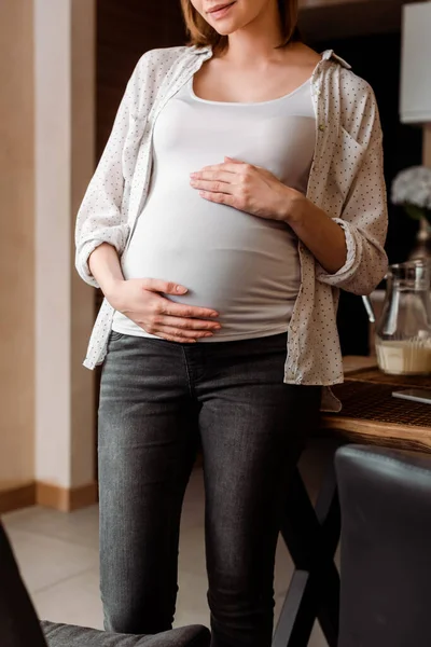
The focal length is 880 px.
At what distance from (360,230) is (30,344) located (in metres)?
2.26

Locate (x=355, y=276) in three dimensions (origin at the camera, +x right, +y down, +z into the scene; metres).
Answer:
(0.21, -0.07, 1.31)

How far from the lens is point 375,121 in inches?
53.7

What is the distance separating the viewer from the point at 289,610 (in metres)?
1.67

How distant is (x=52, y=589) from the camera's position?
102 inches

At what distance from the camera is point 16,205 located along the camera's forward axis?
129 inches

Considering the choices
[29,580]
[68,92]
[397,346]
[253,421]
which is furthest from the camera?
[68,92]

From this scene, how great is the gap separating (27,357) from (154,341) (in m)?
2.21

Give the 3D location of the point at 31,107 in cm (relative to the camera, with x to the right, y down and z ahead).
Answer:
(-69, -81, 331)

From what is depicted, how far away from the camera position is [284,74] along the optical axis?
1.36m

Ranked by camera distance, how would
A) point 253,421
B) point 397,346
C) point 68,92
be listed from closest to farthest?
1. point 253,421
2. point 397,346
3. point 68,92

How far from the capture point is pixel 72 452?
3.32 m

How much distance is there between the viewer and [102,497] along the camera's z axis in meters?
1.27

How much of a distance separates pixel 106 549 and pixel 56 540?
6.05 ft

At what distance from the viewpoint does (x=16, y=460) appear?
334cm

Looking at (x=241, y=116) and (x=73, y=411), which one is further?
(x=73, y=411)

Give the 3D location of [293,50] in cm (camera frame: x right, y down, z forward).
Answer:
(12, -44, 141)

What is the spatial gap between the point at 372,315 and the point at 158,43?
2.41m

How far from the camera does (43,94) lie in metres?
3.29

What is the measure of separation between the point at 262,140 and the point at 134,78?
11.0 inches

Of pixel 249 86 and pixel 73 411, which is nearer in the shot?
pixel 249 86

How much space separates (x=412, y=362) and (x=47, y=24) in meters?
2.10
